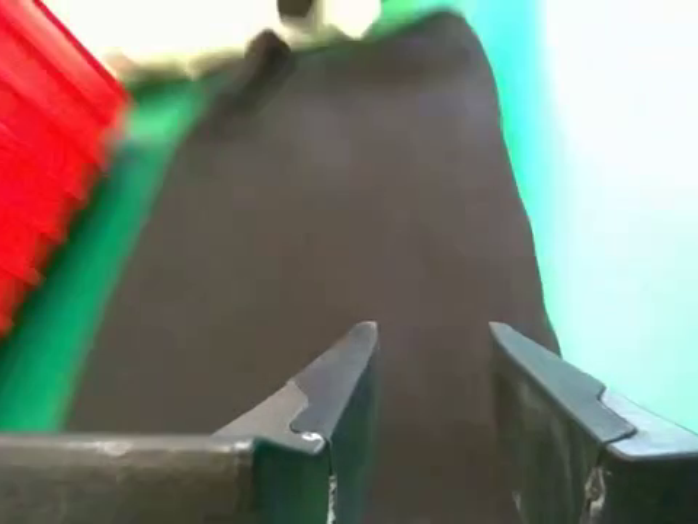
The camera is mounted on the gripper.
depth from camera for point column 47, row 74 around 31.2 centimeters
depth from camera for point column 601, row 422 around 6.0 centimeters
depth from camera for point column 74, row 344 around 28.7 centimeters
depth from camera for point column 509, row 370 around 8.5 centimeters
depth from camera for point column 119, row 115 around 36.4 centimeters
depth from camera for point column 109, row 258 around 32.1 centimeters
